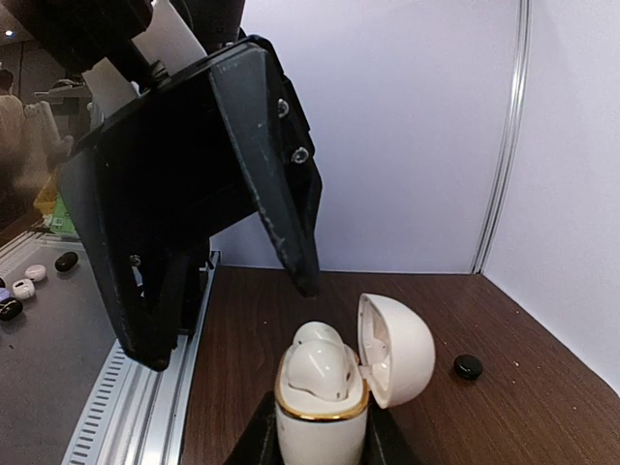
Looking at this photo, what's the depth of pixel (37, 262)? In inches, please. ~21.4 inches
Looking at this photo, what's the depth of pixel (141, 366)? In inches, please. ~14.9 inches
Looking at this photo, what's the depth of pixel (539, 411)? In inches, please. ~14.3 inches
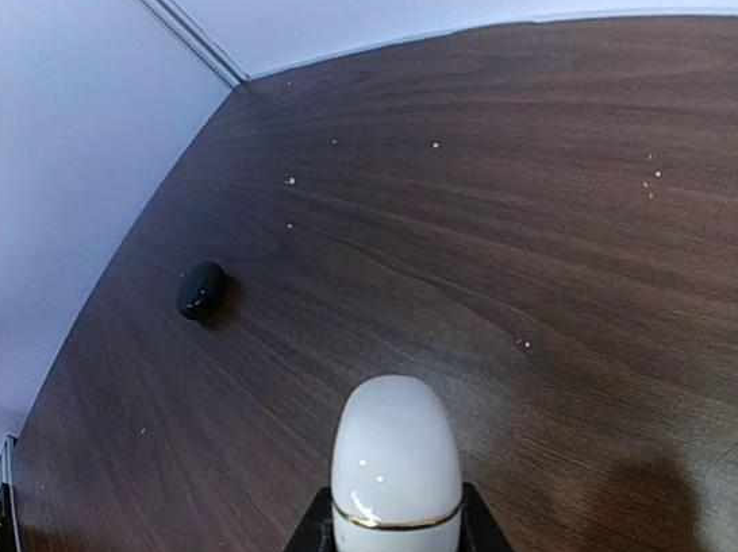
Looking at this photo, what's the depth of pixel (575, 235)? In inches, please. ~7.5 inches
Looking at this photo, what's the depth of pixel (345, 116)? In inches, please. ~14.9 inches
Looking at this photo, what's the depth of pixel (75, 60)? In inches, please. ~21.2 inches
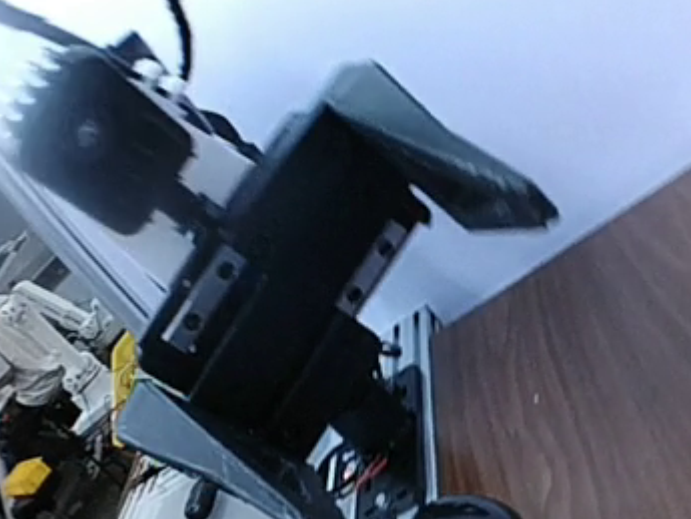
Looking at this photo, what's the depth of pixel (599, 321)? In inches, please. ~21.6 inches
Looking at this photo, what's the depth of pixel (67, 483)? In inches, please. ~124.7 inches
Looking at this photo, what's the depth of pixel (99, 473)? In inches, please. ~133.5 inches
